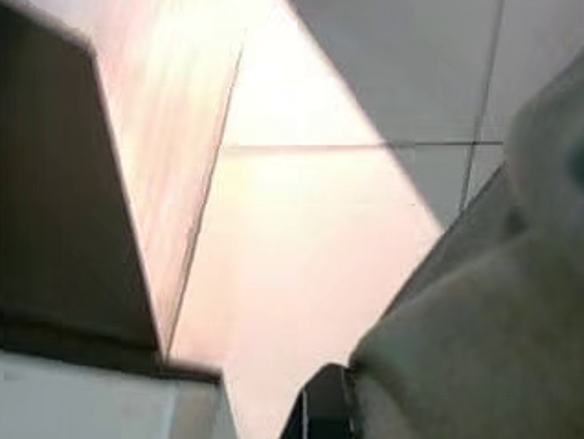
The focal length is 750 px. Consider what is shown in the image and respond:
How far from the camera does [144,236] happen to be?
1.224 metres

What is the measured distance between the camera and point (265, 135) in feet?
3.720

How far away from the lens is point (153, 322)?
114.3 centimetres

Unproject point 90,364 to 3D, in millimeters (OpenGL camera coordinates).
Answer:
(-246, -178, -899)

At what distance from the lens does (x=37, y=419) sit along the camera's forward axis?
2.808 ft

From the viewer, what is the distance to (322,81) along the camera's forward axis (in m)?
1.101

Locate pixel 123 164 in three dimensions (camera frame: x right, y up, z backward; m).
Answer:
(-0.289, 0.093, -1.298)

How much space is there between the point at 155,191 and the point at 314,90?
326 millimetres

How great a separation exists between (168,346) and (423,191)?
457 mm

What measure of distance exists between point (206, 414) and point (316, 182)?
36.1 centimetres

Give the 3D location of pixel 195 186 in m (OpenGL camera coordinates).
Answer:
(-0.152, 0.051, -1.188)

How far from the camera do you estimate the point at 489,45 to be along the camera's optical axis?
37.83 inches

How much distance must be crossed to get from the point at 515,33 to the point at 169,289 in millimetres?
618

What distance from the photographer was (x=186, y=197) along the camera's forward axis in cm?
119.5

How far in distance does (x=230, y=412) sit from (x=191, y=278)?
22.2 cm

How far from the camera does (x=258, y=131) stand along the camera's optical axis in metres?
1.146

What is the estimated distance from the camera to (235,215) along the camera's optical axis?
112.5 cm

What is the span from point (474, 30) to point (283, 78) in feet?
0.987
